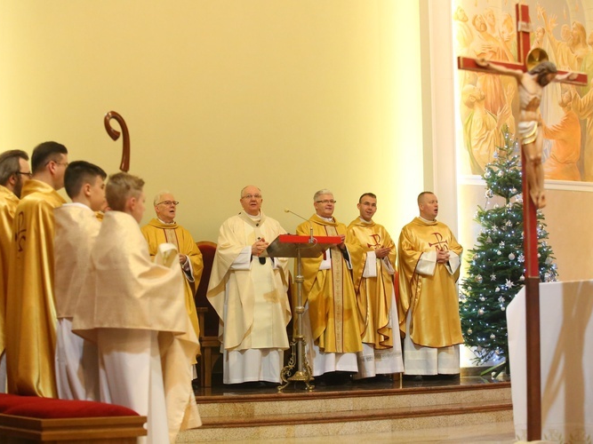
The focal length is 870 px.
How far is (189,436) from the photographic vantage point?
294 inches

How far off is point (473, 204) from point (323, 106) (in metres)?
2.47

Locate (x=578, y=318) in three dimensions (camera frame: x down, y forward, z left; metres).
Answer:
(0.48, 4.33, -1.40)

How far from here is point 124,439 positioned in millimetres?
3868

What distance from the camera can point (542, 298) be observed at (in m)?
4.45

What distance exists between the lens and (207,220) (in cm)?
1078

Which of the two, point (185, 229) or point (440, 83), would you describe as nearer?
point (185, 229)

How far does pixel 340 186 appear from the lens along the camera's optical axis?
11533mm

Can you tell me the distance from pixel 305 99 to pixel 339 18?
4.14 feet

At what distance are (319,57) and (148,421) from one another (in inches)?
312

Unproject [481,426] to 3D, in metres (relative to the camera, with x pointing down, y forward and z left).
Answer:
(1.89, 8.03, -1.71)

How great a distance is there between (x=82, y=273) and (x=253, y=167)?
6.54 metres

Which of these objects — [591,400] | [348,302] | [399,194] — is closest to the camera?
[591,400]

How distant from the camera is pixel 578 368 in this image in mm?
4306

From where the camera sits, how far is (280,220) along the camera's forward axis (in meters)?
11.1

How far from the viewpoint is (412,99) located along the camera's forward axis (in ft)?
39.7

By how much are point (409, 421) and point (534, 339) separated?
4.44 m

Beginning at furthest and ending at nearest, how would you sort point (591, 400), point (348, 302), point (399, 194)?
point (399, 194), point (348, 302), point (591, 400)

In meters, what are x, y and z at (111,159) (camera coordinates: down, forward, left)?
(-0.75, 10.40, 2.21)

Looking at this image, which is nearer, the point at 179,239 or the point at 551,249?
the point at 179,239

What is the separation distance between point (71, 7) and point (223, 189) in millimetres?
2854

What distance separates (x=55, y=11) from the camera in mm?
10373

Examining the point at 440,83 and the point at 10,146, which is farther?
the point at 440,83
